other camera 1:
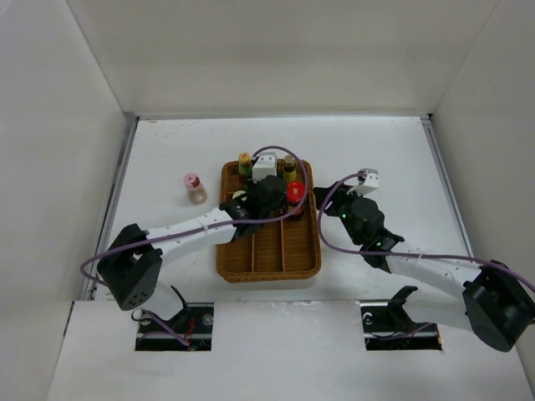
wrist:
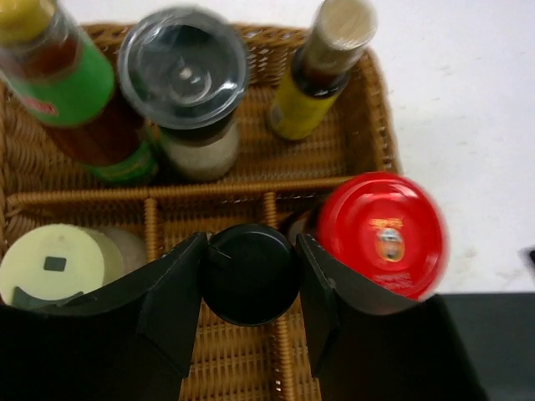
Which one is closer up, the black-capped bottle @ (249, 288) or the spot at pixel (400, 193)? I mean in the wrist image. the black-capped bottle @ (249, 288)
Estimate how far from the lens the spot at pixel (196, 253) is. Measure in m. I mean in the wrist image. 0.122 m
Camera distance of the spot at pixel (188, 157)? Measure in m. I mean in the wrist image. 0.221 m
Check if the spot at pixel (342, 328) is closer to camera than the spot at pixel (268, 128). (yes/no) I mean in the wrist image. yes
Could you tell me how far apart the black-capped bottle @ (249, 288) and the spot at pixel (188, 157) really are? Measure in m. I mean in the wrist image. 0.123 m
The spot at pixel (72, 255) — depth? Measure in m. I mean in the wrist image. 0.156 m
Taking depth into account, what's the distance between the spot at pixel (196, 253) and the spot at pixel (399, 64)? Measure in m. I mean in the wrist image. 0.328 m
